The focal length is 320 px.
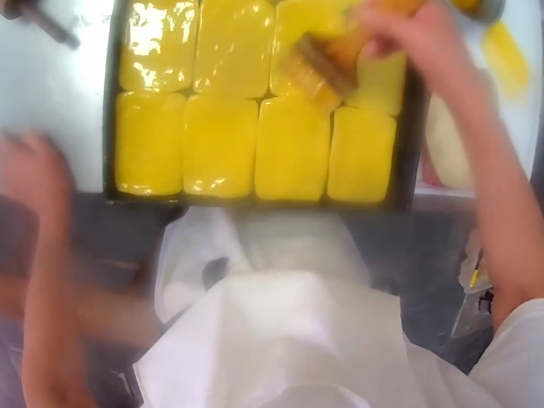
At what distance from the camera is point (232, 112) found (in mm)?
392

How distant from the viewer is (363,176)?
1.434 feet

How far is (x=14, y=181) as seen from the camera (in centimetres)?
33.1

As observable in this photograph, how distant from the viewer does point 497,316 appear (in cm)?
27.5

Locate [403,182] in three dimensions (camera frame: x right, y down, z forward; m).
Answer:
(0.182, -0.030, 0.419)

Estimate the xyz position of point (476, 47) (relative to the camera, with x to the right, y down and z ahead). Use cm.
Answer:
(40.3, -30.9, 48.3)

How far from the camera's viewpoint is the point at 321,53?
35.6 cm

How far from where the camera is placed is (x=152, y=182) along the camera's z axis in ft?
1.311

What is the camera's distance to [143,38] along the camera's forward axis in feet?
1.127

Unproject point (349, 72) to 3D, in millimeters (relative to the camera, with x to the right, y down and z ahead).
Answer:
(92, -155, 350)

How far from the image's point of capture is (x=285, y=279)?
0.309 metres

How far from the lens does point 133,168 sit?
1.274 ft
